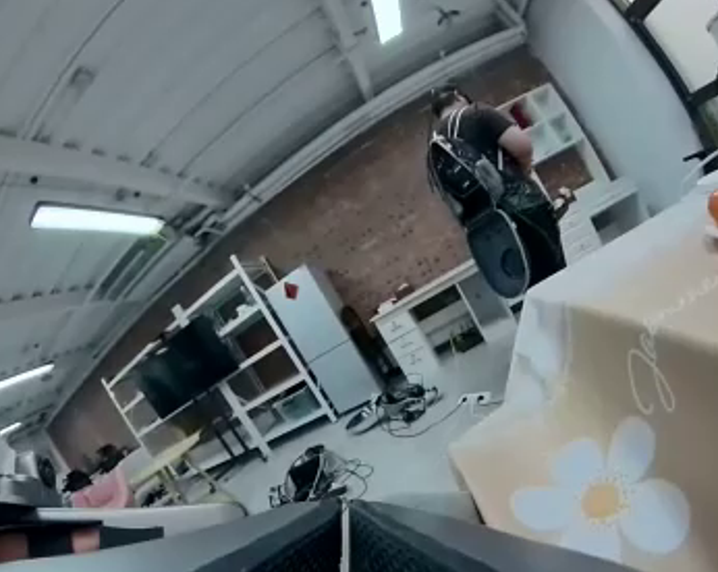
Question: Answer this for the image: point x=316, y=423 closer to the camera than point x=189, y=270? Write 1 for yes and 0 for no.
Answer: 1

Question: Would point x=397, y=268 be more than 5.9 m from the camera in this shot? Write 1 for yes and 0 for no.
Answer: 0

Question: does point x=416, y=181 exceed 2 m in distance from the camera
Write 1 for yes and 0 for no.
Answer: 1

